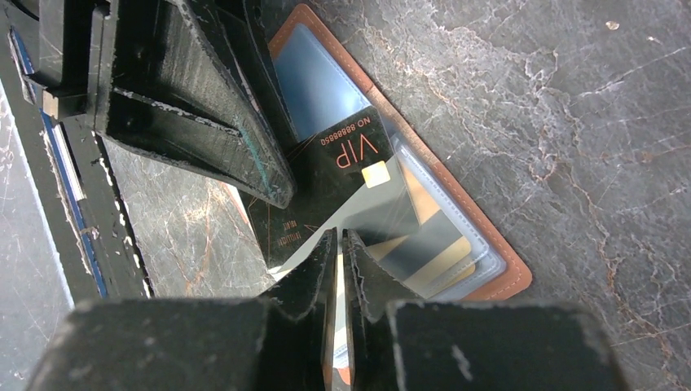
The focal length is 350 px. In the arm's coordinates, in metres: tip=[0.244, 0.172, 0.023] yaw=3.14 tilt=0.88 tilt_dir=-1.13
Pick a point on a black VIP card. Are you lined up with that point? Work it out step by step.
Black VIP card: at (344, 155)
Where the gripper would land, going straight down: (360, 227)
Gap right in the image: about 0.000 m
Gap up in the image: about 0.034 m
Image right, in the arm's axes = (cos(yaw), sin(yaw)) = (cos(3.14), sin(3.14)) = (-1.000, 0.002)
Image up, in the arm's axes = (-sin(yaw), cos(yaw)) = (-0.002, -1.000)
Move = gap right * image right + gap up * image up = 0.000 * (-1.000, 0.002) + 0.034 * (-0.002, -1.000) = (0.000, -0.034) m
Goal = tip + move = (0.244, 0.172) + (0.000, -0.034) = (0.244, 0.138) m
Distance to move = sqrt(0.000^2 + (-0.034)^2) = 0.034 m
Lined up (within 0.02 m)? 0.034 >= 0.02, so no
